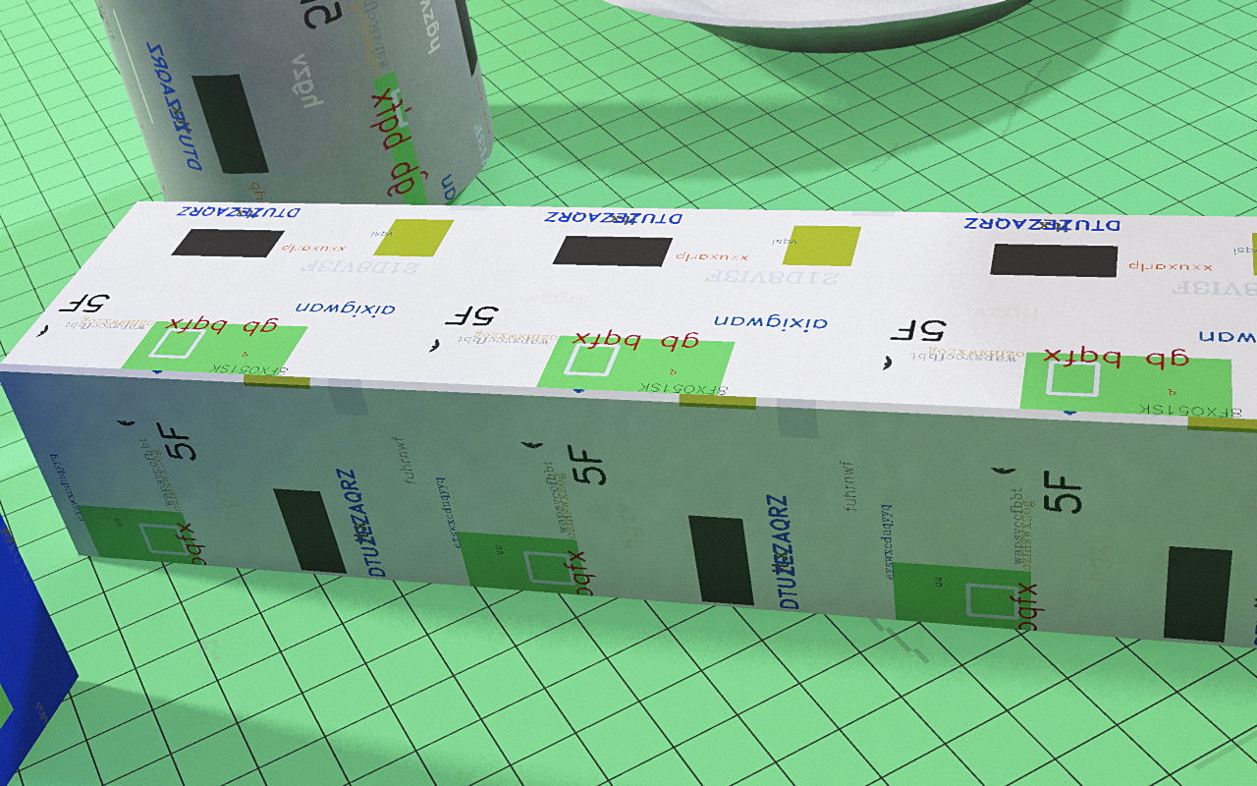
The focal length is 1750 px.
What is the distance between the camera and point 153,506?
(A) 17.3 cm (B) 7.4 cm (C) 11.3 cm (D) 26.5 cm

(D) 26.5 cm

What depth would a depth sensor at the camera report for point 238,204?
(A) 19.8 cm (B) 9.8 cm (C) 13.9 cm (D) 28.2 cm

(D) 28.2 cm

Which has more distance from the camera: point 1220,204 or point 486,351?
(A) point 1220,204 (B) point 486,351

(A) point 1220,204

